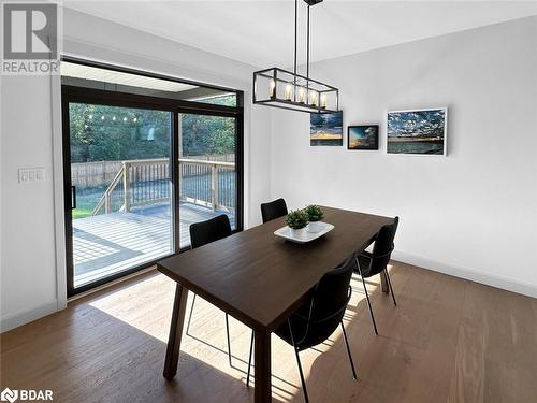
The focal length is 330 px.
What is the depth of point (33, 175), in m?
2.633
